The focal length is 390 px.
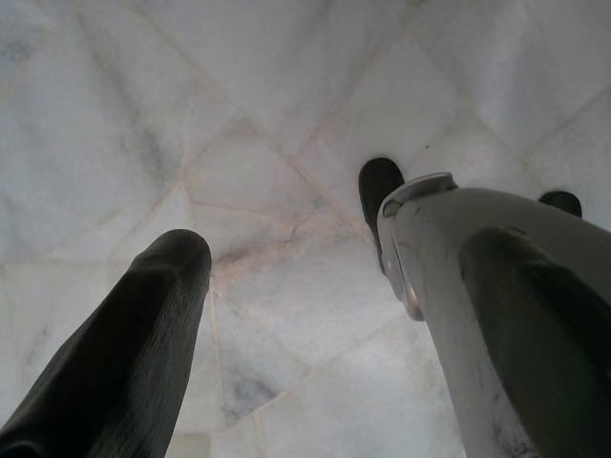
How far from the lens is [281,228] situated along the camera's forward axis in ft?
1.921

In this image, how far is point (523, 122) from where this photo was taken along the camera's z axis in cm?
53.8

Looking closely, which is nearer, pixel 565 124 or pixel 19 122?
pixel 565 124

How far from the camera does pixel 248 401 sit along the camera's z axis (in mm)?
633

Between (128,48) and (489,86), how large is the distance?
52.0 centimetres

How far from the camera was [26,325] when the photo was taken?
63.6cm

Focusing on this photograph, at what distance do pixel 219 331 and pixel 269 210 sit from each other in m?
0.211

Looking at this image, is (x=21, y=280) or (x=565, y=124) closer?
(x=565, y=124)

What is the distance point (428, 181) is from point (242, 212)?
0.999 feet

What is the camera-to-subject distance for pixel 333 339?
60.8 cm

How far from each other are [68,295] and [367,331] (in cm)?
47.8

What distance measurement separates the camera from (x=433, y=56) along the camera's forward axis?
54.0cm

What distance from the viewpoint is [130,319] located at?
65mm

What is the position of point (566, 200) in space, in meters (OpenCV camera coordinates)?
(0.362, -0.041, 0.545)

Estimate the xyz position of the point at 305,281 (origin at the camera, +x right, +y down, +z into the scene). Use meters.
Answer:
(-0.005, 0.079, 0.596)

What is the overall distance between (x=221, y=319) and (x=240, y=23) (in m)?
0.443

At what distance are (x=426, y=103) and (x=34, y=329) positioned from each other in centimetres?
70.5

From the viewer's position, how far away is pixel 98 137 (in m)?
0.580

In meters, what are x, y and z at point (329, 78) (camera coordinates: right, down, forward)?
(0.030, -0.215, 0.553)

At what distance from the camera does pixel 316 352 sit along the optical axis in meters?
0.613

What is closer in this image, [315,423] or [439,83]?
[439,83]
